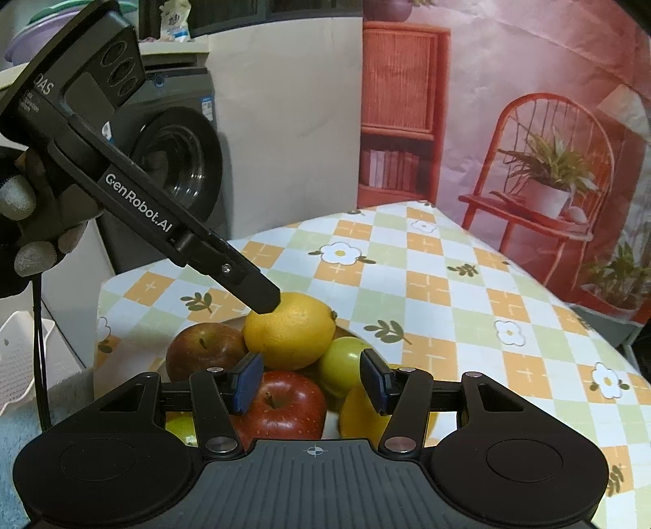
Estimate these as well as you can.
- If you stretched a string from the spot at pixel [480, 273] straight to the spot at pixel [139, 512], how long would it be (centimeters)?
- I'd say 42.8 cm.
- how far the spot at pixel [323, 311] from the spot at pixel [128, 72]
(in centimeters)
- ~20.3 cm
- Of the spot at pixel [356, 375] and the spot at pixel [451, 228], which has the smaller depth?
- The spot at pixel [356, 375] is closest.
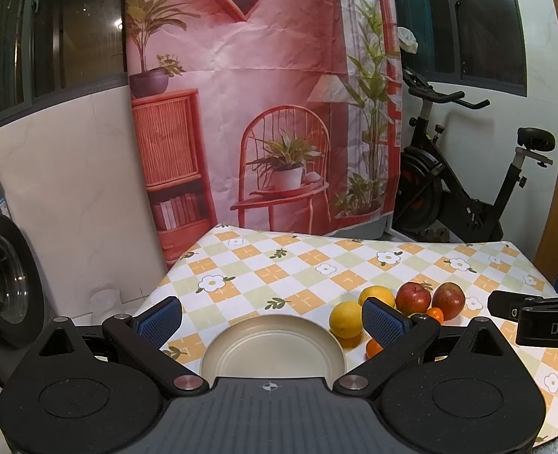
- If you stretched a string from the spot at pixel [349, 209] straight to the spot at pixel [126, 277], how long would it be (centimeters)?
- I'd say 113.1 cm.
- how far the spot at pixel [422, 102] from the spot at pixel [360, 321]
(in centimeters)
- ~141.8 cm
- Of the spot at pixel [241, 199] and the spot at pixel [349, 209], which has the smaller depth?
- The spot at pixel [241, 199] is closest.
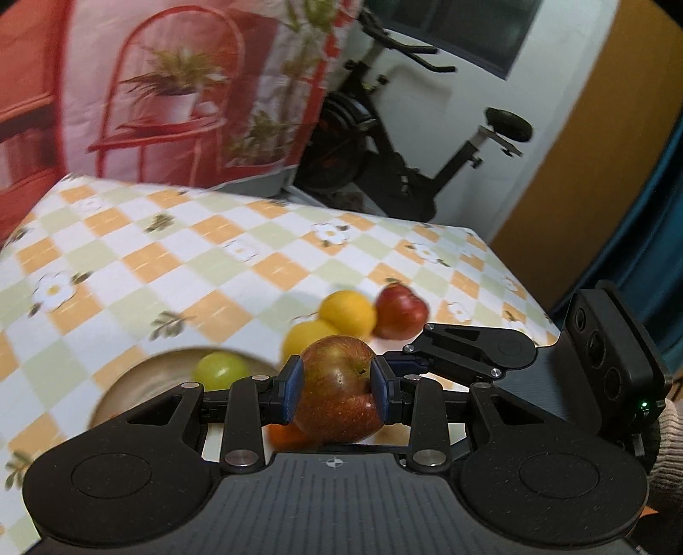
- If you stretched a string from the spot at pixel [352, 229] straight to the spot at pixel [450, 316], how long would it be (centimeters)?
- I'd say 21.0 cm.
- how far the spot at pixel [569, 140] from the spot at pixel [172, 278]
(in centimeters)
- ~101.1 cm
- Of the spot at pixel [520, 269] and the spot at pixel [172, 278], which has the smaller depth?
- The spot at pixel [172, 278] is closest.
